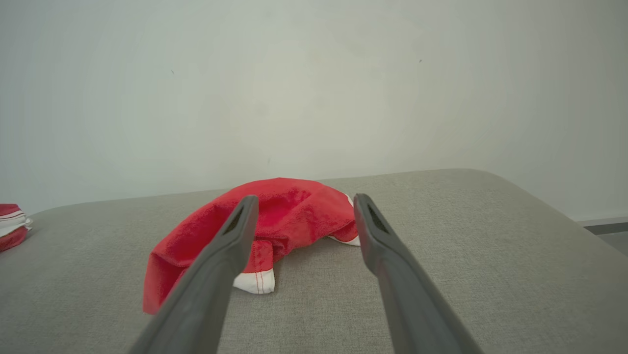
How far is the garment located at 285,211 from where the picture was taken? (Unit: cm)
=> The depth is 24.8 centimeters.
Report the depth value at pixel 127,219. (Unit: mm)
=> The depth is 413 millimeters.
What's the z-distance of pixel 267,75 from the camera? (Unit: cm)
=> Around 56.2 centimeters.
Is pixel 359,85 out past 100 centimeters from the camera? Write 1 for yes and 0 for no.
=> 0
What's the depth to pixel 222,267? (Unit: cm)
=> It's about 7.5 centimeters away.
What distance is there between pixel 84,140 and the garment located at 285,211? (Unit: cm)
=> That's roughly 74.9 centimeters.
